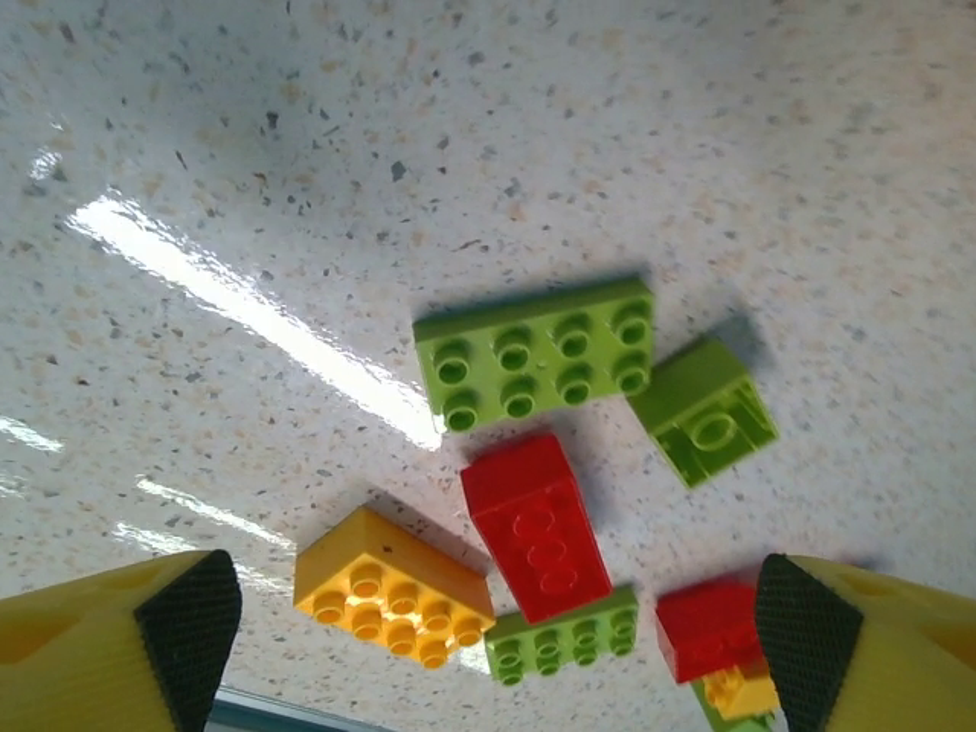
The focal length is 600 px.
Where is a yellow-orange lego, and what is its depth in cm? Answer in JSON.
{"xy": [392, 586], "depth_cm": 18.3}
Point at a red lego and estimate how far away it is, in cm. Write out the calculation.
Pixel: (537, 526)
Edges: (487, 545), (584, 508)
Size in the image = √((584 − 487)² + (545 − 508)²) = 104 px
Real size ≈ 3.1 cm
Distance from the camera = focal length × real size / size in the image = 600 × 3.1 / 104 = 17.9 cm
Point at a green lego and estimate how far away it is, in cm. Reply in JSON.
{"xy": [537, 354], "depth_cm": 15.7}
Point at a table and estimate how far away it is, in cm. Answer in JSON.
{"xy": [275, 138], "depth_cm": 12.4}
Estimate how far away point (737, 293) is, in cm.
17.2
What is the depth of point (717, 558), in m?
0.247
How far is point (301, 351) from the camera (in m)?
0.153
